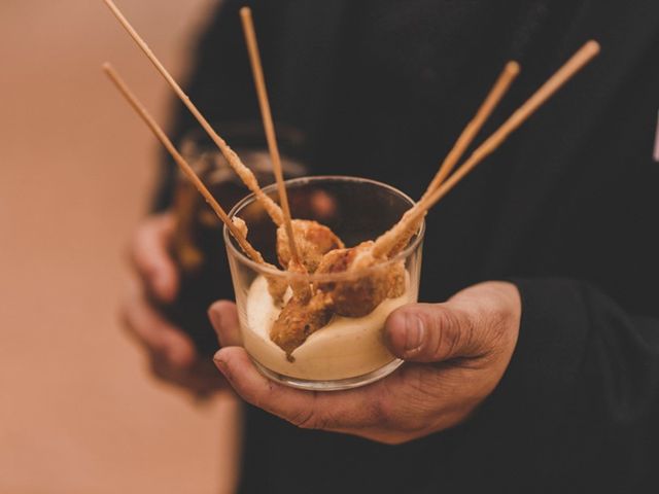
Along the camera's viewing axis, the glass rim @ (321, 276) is 34 centimeters out.
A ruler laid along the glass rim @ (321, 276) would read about 7 centimeters.
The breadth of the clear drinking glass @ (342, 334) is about 7 centimeters.
